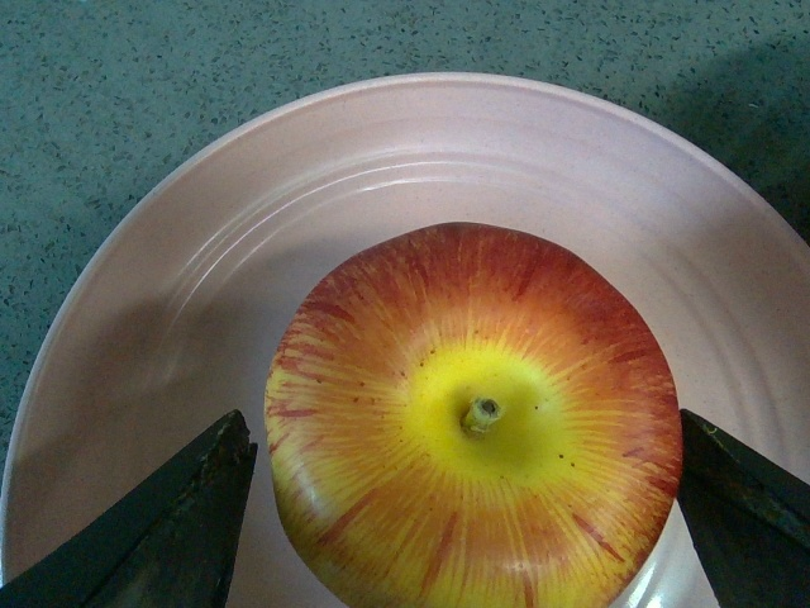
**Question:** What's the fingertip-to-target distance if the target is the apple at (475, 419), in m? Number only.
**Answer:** 0.029

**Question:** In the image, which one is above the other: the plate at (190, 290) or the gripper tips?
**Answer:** the plate at (190, 290)

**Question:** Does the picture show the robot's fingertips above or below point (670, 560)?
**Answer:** above

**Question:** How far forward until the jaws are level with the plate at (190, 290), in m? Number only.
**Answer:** 0.046

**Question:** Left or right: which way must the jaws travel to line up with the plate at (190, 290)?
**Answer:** left

